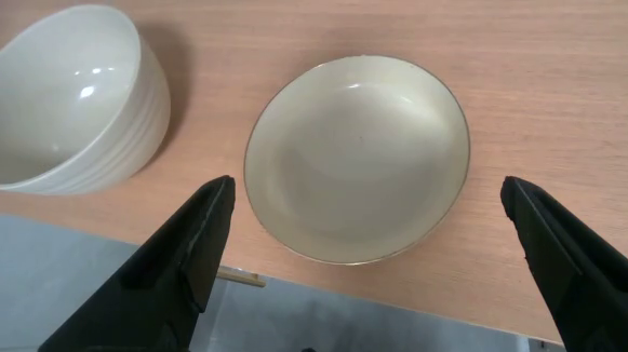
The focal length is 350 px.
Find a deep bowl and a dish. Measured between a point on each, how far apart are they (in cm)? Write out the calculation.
Deep bowl: at (75, 97), depth ≈ 29.6 cm
Dish: at (357, 157), depth ≈ 23.6 cm
Difference in the image plane ≈ 24.4 cm
Depth difference = 29.6 − 23.6 = 6.0 cm
Distance = √(difference in the image plane² + depth difference²) = √(24.4² + 6.0²) = 25.1 cm
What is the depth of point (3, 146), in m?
0.258
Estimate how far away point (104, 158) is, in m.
0.225
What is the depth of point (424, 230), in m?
0.207
